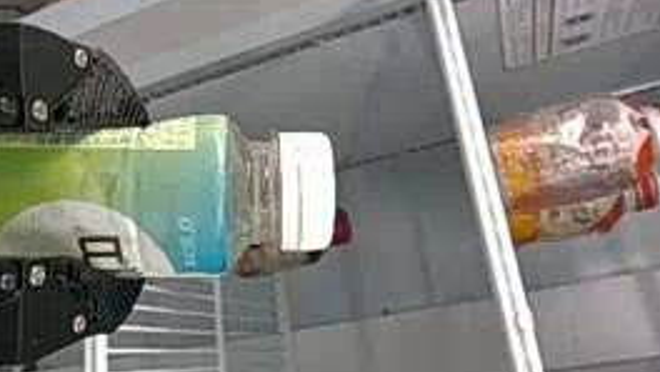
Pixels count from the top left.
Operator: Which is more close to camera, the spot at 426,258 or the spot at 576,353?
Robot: the spot at 576,353
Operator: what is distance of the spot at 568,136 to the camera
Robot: 354 millimeters
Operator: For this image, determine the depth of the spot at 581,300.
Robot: 580 millimeters
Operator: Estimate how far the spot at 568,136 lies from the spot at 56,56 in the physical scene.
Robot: 311 millimeters
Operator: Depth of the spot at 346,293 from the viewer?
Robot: 689 millimeters
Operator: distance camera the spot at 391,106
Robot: 554 millimeters
